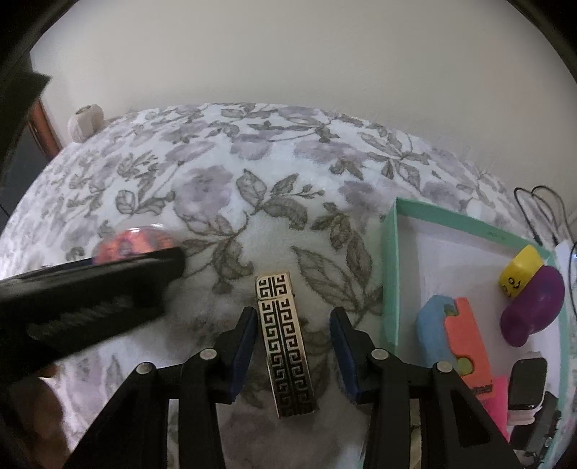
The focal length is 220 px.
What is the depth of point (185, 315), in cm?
12.5
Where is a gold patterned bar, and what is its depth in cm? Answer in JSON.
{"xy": [287, 363], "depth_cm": 10.0}
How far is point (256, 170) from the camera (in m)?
0.191
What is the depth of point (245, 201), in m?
0.172
